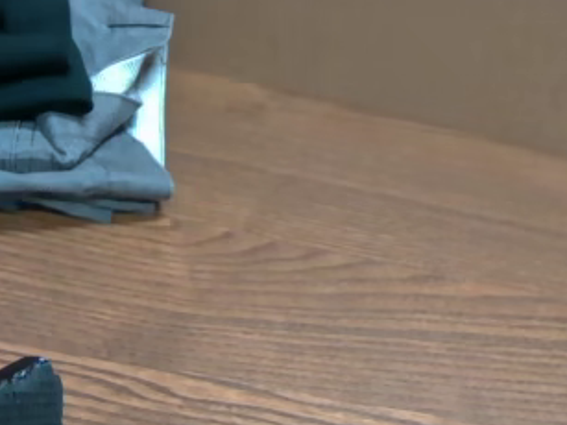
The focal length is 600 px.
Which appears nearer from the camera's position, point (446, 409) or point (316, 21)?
point (446, 409)

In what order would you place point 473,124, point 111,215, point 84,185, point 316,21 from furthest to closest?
point 473,124, point 316,21, point 111,215, point 84,185

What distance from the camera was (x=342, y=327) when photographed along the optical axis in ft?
1.138

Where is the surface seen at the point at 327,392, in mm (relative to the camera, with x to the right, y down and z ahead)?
(23, 90, 307)

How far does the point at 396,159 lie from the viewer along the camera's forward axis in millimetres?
528

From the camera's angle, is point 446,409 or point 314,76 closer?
point 446,409

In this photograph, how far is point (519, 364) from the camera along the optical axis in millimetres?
345

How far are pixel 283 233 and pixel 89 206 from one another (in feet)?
0.403

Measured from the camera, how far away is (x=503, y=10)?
531 mm

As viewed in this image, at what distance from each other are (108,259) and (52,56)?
124mm

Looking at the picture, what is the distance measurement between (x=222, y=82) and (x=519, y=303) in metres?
0.352

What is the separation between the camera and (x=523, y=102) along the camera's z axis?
581mm

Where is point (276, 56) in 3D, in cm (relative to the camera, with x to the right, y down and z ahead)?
(-0.6, -15.3, 58.5)

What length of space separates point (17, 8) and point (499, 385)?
0.379 meters

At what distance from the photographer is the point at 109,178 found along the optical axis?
370 millimetres

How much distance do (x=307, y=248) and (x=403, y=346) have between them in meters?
0.095

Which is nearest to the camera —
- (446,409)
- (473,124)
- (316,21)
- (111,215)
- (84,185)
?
(446,409)

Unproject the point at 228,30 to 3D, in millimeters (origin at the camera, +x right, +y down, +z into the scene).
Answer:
(-52, -174, 574)

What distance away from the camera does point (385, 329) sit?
13.81 inches

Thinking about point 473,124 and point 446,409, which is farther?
point 473,124

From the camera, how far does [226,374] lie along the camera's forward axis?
307 mm

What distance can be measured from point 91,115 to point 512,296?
0.297 metres

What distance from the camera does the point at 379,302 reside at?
1.214 feet
